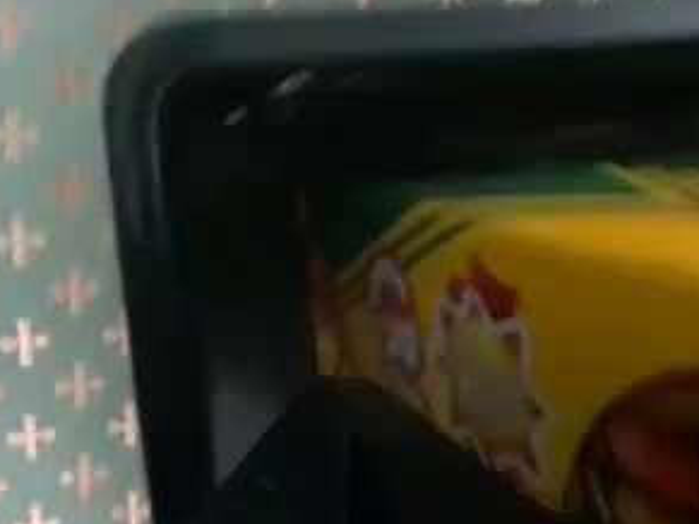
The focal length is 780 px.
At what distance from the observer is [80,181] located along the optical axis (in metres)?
0.115

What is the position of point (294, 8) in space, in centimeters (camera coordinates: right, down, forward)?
(-0.9, -4.0, 12.3)

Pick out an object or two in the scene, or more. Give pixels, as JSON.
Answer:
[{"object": "black mesh tray", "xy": [214, 248]}, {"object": "yellow-green crayon box", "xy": [671, 390]}]

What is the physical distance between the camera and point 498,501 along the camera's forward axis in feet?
0.234

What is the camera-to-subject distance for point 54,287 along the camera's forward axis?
117 mm

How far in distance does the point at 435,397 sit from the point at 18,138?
0.070 meters

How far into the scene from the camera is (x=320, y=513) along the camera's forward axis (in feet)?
0.220

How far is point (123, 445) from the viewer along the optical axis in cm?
12.6

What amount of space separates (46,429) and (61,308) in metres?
0.020

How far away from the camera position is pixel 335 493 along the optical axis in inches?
2.81

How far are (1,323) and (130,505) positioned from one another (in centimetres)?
3.9

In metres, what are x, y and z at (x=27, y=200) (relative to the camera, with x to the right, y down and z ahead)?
(-0.048, -0.009, 0.113)

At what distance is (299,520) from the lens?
0.065 meters

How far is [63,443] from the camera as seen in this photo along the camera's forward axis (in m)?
0.122

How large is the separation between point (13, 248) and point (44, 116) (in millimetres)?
20
